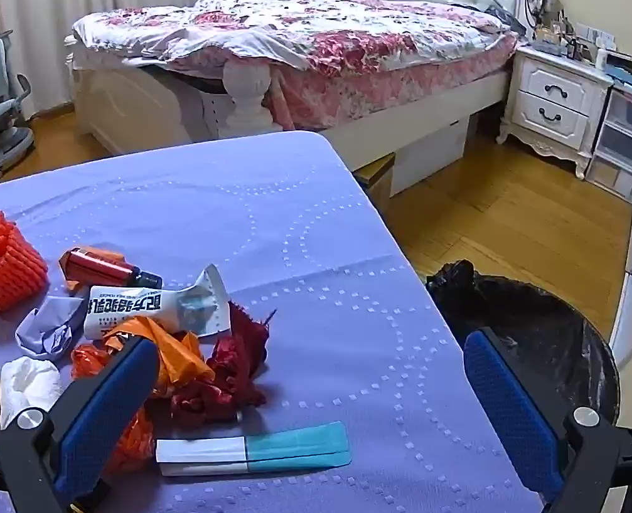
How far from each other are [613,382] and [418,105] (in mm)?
1064

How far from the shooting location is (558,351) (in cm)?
39.5

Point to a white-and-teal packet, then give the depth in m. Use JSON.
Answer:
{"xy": [251, 450], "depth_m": 0.166}

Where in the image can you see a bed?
[304, 47]

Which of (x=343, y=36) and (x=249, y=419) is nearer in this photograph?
(x=249, y=419)

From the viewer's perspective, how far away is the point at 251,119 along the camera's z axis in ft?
2.322

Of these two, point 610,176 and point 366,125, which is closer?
point 366,125

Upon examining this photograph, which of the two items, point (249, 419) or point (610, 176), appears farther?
point (610, 176)

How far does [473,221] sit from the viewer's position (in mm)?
1333

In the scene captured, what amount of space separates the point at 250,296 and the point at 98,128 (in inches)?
77.97

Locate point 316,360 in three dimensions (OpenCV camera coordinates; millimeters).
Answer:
(0, 60, 217)

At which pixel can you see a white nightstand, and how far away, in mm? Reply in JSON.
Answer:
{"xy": [555, 96], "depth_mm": 1505}

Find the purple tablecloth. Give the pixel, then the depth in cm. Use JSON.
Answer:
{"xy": [304, 235], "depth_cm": 30.3}

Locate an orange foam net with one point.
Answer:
(5, 262)

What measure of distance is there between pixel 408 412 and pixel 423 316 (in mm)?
70

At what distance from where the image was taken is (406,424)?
18.4 cm

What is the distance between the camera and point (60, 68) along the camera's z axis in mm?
2077

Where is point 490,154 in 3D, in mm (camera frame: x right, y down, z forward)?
(880, -499, 1746)

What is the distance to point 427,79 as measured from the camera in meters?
1.122

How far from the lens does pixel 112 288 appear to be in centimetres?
22.6

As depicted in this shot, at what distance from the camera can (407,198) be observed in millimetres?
1419

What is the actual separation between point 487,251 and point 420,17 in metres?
0.992
